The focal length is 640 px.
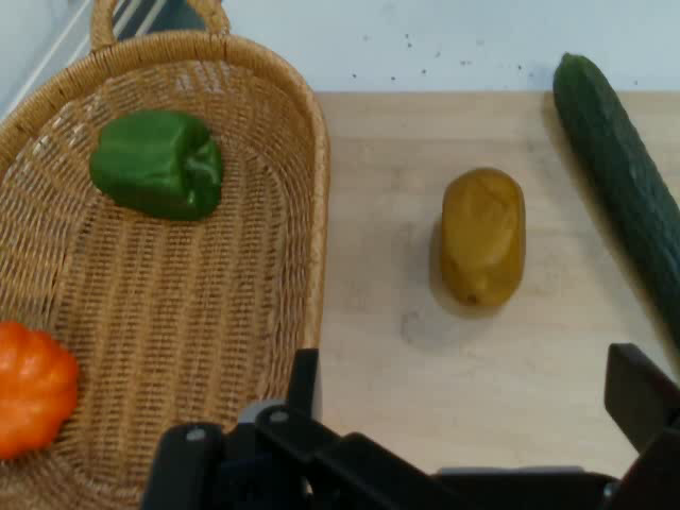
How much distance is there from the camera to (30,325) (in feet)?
1.530

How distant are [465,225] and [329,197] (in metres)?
0.129

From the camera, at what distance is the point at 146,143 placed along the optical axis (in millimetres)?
443

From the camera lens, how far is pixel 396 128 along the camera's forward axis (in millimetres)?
498

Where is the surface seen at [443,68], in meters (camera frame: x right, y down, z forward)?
(0.085, -0.153, 0.531)

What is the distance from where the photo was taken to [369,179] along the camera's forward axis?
482mm

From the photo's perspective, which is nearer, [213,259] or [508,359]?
[508,359]

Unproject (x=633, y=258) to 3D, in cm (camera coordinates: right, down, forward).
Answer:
(18.1, 0.3, 40.1)

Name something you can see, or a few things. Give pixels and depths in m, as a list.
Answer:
- wicker basket [316, 202]: 0.383 m
- brownish-yellow potato [482, 235]: 0.380 m
- orange pumpkin-like vegetable [31, 387]: 0.389 m
- long dark cucumber [624, 176]: 0.396 m
- wooden cutting board [424, 350]: 0.412 m
- green bell pepper [157, 164]: 0.436 m

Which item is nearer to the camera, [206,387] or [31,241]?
[206,387]

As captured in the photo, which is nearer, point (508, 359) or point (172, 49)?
point (508, 359)

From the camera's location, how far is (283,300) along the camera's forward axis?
17.29 inches

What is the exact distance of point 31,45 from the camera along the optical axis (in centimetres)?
64.3

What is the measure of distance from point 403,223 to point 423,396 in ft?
0.413

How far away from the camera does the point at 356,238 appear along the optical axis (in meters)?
0.460

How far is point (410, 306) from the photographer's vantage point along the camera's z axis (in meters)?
0.428

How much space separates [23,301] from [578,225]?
395 millimetres

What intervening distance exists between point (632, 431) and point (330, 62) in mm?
464
